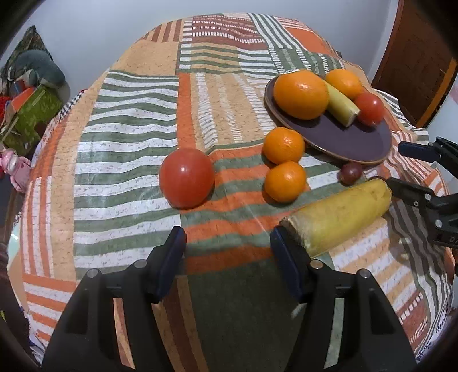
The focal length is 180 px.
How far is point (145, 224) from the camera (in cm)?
13.0
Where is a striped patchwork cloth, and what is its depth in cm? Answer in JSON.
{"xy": [189, 84], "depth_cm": 24.3}
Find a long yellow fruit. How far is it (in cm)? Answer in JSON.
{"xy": [323, 224], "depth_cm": 9.4}
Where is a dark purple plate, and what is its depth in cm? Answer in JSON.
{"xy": [360, 144], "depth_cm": 17.0}
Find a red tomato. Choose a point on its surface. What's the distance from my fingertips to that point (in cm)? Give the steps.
Where the fingertips would meet: at (229, 230), depth ≈ 13.1 cm
Red tomato: at (186, 173), depth ≈ 12.2 cm
Ahead = object depth - fingertip depth = 12.2 - 13.1 = -0.9 cm
Right of the fingertips ≈ -3.0 cm
Down from the fingertips ≈ -4.2 cm
Total distance = sqrt(ahead^2 + right^2 + down^2) = sqrt((-0.9)^2 + (-3.0)^2 + (-4.2)^2) = 5.2 cm
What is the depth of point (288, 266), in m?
0.081
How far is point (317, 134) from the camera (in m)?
0.177
